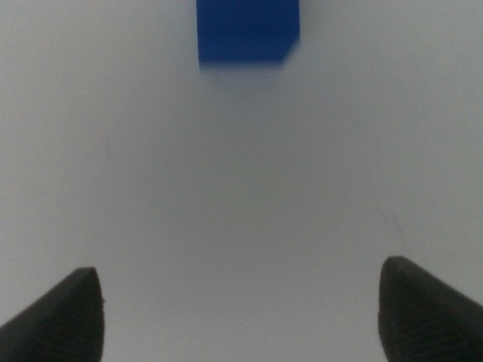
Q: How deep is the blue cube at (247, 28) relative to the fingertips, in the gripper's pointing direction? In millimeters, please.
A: 121
